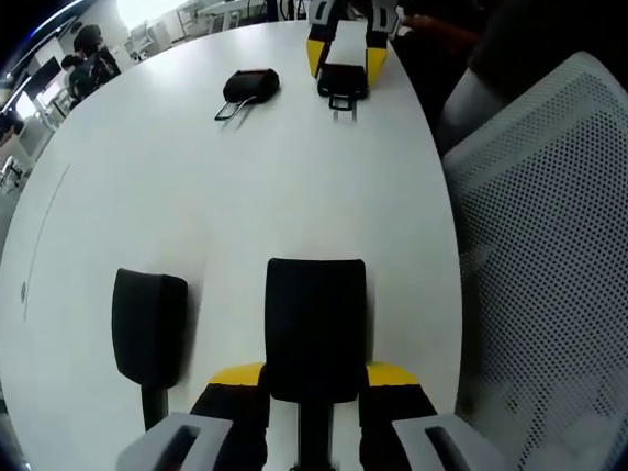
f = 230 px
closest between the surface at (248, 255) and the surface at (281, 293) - the surface at (281, 293)
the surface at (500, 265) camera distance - 128 mm
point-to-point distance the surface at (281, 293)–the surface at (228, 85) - 220 mm
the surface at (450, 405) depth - 102 mm
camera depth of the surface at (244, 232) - 154 mm
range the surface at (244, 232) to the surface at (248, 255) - 17 mm
